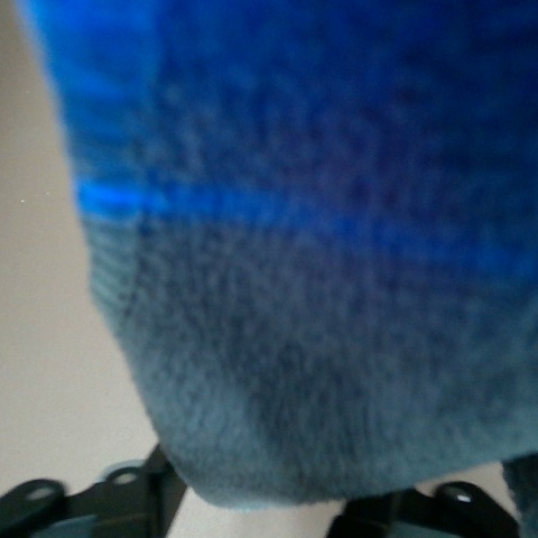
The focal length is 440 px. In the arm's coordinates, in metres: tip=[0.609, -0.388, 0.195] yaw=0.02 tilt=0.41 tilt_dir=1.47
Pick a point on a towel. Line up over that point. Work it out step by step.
Towel: pixel (363, 213)
Going straight down, the gripper lands at: (264, 438)
Error right in the picture ~ 0.021 m
Error up in the picture ~ 0.045 m
Picture right, in the arm's axes = (cos(yaw), sin(yaw)) = (cos(0.02), sin(0.02)) = (1.000, 0.020)
Picture up, in the arm's axes = (-sin(yaw), cos(yaw)) = (-0.020, 1.000)
Move = error right * picture right + error up * picture up = 0.021 * (1.000, 0.020) + 0.045 * (-0.020, 1.000) = (0.020, 0.045) m
New position = tip + move = (0.609, -0.388) + (0.020, 0.045) = (0.629, -0.343) m
Length of the move = sqrt(0.020**2 + 0.045**2) = 0.049 m
Lined up before moving (within 0.02 m)? 0.049 >= 0.02, so no
